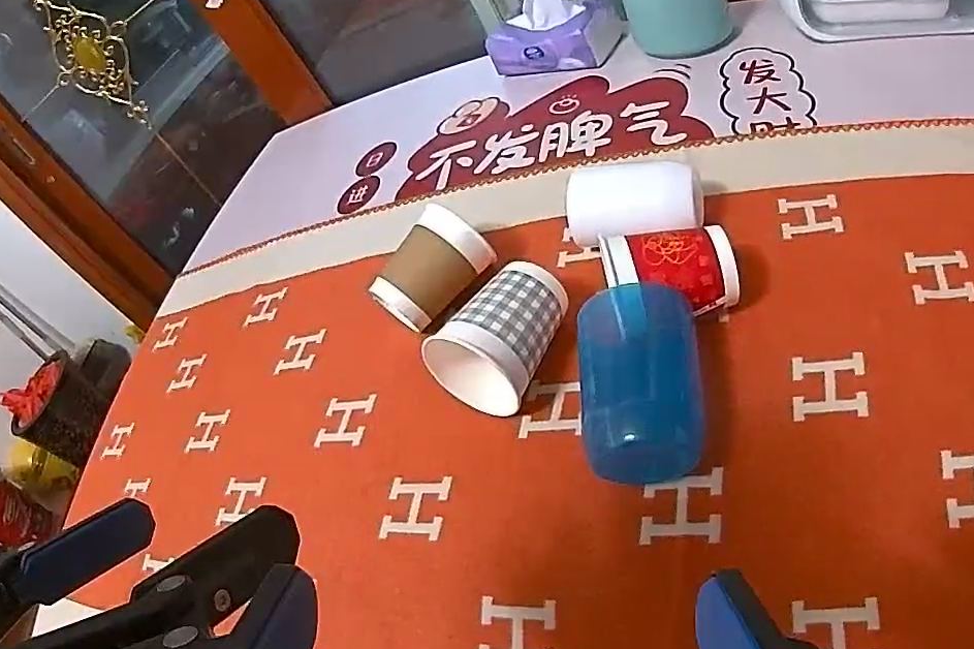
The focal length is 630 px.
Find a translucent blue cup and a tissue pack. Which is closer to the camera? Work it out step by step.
Translucent blue cup: pixel (635, 333), depth ≈ 35.2 cm
Tissue pack: pixel (561, 30), depth ≈ 63.1 cm
Comparison: 35.2 < 63.1
Closer: translucent blue cup
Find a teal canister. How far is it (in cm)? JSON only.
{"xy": [676, 6], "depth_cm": 54.6}
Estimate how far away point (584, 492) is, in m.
0.379
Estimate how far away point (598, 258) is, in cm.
47.9
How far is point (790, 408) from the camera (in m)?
0.350
